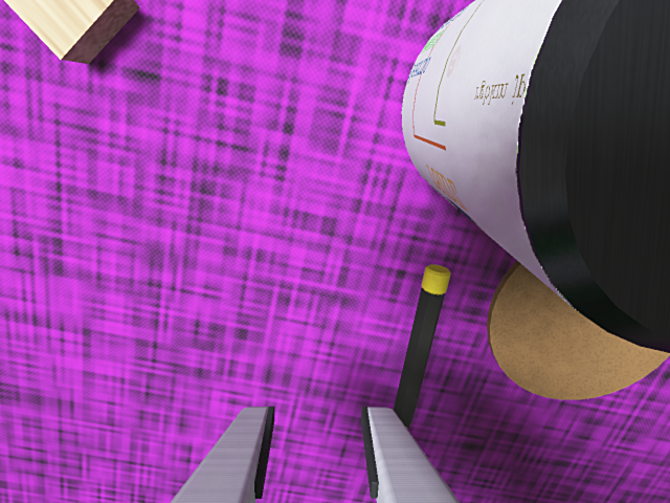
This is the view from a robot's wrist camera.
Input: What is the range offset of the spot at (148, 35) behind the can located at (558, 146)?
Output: 9.2 cm
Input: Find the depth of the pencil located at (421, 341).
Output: 17.5 cm
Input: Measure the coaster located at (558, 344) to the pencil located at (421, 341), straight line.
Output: 6.7 cm
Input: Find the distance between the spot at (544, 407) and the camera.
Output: 20.1 cm
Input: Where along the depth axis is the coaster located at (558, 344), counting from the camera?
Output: 18.3 cm
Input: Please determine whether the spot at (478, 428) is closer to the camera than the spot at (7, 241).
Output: Nope
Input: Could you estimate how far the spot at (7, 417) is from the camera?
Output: 20.4 cm
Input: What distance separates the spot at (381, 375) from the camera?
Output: 19.4 cm
